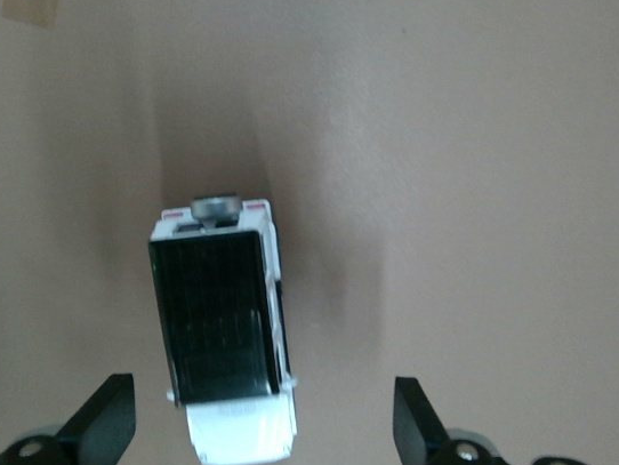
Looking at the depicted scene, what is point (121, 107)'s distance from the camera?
0.667 ft

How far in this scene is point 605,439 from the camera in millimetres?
258

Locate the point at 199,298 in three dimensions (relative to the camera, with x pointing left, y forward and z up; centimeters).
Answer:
(4.4, 17.4, -2.6)

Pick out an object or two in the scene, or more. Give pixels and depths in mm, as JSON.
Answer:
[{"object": "white jeep toy", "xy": [223, 334], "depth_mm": 177}]

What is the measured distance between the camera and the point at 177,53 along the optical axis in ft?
0.659

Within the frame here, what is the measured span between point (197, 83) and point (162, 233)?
76mm

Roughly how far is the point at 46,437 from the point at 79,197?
0.128 meters

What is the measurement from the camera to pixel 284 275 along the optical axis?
0.225 metres

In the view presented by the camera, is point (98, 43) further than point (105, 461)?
Yes

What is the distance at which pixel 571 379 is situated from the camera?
0.249 m

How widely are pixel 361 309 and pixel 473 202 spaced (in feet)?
0.258

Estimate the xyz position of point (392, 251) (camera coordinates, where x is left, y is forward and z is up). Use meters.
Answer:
(-0.042, 0.227, -0.010)

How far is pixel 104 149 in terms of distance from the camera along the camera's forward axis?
0.206 metres

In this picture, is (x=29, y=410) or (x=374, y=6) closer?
(x=374, y=6)

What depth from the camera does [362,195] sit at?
0.723 ft

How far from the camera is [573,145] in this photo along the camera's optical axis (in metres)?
0.224

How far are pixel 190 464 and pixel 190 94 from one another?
196 mm

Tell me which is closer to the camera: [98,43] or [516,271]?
[98,43]
